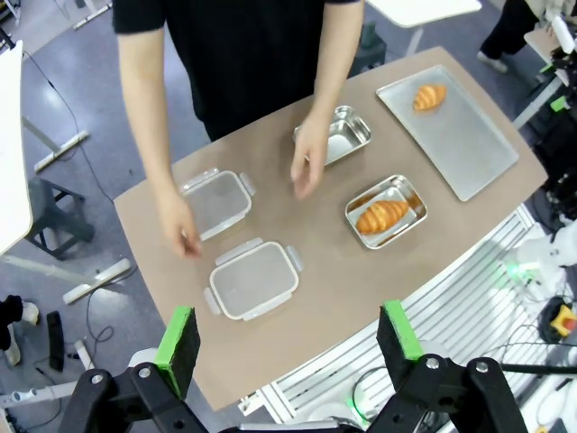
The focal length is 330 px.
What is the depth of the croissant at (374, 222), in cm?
79.3
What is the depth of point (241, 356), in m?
0.691
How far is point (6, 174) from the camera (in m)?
0.837
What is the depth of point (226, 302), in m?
0.727
